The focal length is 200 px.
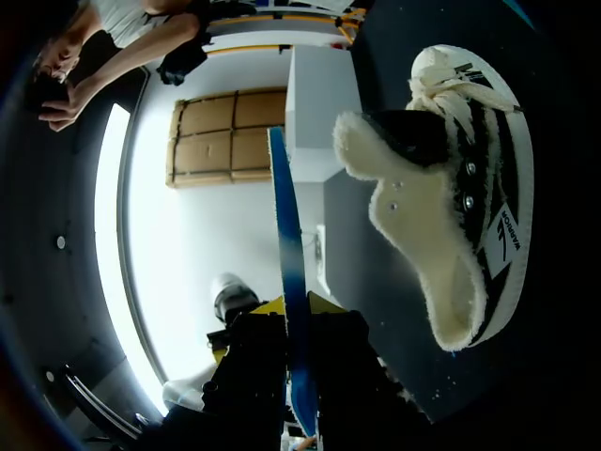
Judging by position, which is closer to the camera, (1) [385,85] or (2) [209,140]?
(1) [385,85]

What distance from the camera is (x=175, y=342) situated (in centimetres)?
152.6

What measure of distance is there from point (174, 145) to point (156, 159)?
33.1 centimetres

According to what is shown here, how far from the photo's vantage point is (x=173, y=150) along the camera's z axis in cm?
133.9

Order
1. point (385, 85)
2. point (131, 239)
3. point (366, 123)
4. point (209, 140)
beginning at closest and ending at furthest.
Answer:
1. point (366, 123)
2. point (385, 85)
3. point (209, 140)
4. point (131, 239)

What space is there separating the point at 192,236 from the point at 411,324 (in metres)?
1.678

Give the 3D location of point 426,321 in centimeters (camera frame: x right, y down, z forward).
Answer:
(15.7, 12.3, 18.5)

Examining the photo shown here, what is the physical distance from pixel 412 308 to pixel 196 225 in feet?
5.413

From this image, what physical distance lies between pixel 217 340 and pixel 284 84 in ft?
6.178

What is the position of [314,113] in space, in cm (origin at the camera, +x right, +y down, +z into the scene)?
(2.8, -20.9, 33.9)

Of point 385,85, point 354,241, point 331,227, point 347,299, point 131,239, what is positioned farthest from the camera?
point 131,239

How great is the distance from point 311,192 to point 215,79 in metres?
1.475

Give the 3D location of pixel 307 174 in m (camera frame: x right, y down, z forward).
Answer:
(0.024, -0.144, 0.583)

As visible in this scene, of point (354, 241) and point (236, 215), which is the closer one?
point (354, 241)

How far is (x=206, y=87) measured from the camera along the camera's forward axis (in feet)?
4.714

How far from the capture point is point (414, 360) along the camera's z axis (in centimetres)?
18.9

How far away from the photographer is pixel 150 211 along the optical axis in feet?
4.847

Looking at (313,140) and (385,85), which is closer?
(385,85)

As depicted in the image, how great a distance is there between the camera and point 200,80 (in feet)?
4.685

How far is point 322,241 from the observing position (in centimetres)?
142.4

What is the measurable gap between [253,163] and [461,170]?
4.757 ft

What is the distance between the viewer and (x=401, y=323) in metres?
0.240

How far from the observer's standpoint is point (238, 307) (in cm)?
28.2
